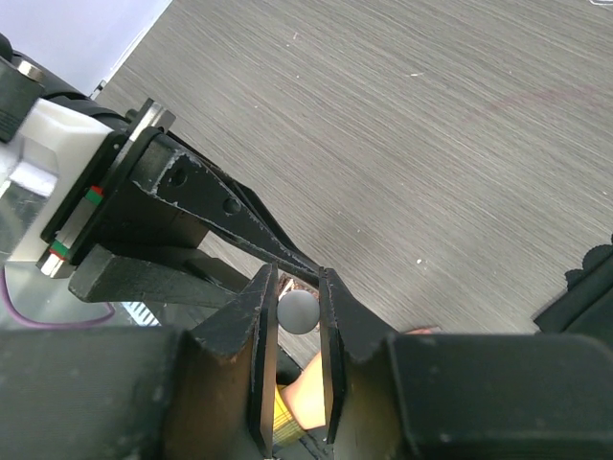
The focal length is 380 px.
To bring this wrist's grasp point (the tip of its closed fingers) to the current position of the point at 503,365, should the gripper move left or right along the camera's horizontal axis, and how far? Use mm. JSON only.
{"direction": "right", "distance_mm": 20}

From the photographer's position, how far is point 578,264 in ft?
1.285

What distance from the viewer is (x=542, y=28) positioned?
0.445 m

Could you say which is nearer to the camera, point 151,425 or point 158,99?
point 151,425

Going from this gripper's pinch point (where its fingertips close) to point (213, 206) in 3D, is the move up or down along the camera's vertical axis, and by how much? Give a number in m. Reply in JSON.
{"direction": "up", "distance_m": 0.028}

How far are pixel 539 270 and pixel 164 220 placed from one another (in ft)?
1.281

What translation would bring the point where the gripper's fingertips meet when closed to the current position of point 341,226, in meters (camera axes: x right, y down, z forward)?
(0.045, -0.022, 0.323)

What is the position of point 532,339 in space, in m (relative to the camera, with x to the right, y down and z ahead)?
(0.020, 0.010, 0.034)

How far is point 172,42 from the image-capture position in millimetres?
612

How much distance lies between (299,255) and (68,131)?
120 millimetres

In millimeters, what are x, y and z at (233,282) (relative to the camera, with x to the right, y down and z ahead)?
(-40, 28, 200)

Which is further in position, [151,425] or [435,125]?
[435,125]

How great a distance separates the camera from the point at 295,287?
0.675 feet

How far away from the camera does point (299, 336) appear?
0.464m

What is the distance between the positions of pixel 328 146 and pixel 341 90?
8.1 cm

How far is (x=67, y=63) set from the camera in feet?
2.043

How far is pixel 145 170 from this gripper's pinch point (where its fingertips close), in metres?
0.071

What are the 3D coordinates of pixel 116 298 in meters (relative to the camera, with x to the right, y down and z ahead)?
(-0.077, 0.028, 0.150)

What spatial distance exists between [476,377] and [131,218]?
0.505ft

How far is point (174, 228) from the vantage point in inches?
7.56

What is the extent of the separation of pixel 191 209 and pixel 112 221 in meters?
0.030

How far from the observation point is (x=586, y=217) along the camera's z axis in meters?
0.397

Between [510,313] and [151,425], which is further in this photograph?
[510,313]

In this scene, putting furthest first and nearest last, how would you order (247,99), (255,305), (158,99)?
(158,99)
(247,99)
(255,305)

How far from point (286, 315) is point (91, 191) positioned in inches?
3.46

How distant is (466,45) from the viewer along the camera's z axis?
18.44 inches

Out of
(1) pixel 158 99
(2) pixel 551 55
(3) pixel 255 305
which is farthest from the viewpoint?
(1) pixel 158 99
